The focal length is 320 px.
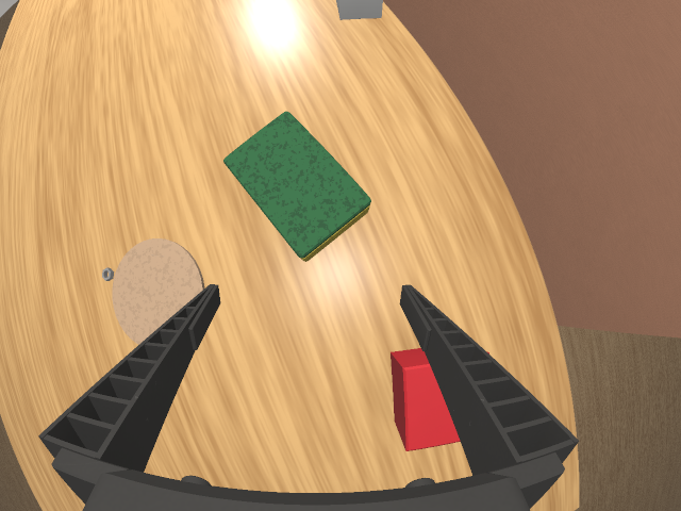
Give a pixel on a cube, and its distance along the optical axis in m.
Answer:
[419, 402], 0.157 m

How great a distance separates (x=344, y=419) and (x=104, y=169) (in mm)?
293

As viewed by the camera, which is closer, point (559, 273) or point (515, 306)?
point (515, 306)

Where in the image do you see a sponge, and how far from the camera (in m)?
[298,185], 0.197 m

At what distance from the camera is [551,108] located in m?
0.488

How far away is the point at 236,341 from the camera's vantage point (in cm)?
21.2

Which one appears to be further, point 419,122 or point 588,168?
point 588,168

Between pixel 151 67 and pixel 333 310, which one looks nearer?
pixel 333 310

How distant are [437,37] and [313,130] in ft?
2.501

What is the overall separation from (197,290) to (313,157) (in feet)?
0.404

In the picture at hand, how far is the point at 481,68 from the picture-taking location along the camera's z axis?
632 mm

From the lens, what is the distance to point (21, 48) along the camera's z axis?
270mm

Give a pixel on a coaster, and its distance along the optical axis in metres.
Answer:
(153,285), 0.213 metres

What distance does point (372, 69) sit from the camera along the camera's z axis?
0.236 m

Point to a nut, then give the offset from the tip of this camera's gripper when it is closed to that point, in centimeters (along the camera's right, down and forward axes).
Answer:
[105,274], offset (-18.1, -0.1, 7.8)

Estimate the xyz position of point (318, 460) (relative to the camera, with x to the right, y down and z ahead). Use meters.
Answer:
(-0.012, 0.148, 0.200)

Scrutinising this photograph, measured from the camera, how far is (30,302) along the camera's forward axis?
0.216 metres

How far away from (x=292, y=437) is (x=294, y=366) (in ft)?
0.177

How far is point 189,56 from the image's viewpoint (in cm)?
24.3

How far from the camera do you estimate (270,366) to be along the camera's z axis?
0.209 m

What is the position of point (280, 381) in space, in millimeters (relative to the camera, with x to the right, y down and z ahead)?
(-40, 88, 208)
